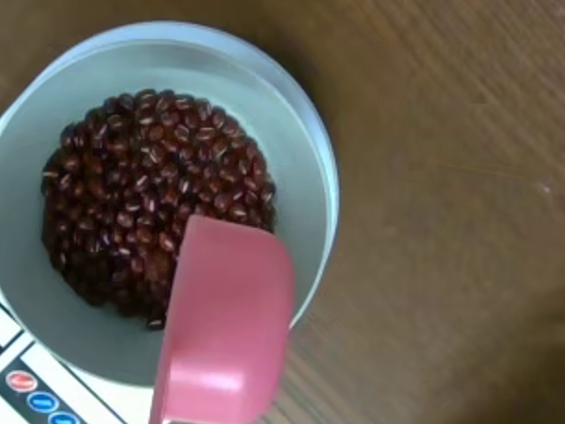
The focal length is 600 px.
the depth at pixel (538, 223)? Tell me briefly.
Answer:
Relative to the camera, pixel (538, 223) sits at a depth of 311 mm.
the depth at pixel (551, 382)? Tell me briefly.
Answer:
Relative to the camera, pixel (551, 382) sits at a depth of 323 mm.
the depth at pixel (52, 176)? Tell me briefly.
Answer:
Relative to the camera, pixel (52, 176) sits at a depth of 227 mm.
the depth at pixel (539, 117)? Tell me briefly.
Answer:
Relative to the camera, pixel (539, 117) sits at a depth of 304 mm.
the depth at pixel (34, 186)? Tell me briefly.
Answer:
Relative to the camera, pixel (34, 186) sits at a depth of 222 mm.
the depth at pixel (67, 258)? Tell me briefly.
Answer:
Relative to the camera, pixel (67, 258) sits at a depth of 231 mm.
